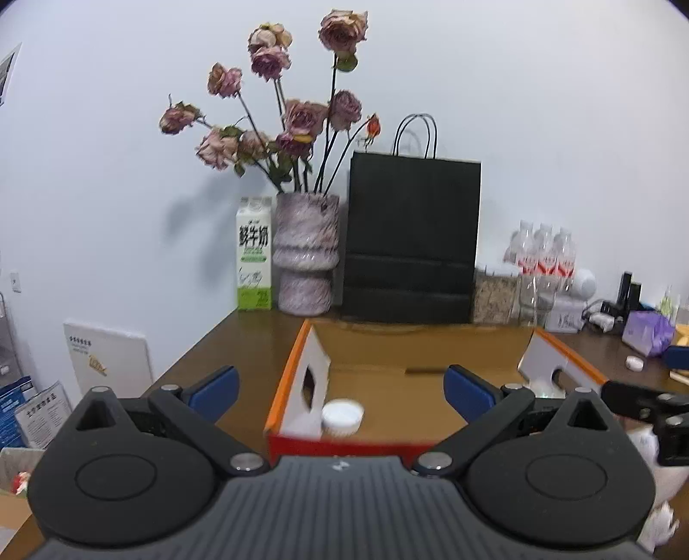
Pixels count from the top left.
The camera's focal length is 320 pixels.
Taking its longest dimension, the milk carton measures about 0.233 metres.
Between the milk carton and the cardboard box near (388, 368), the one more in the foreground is the cardboard box.
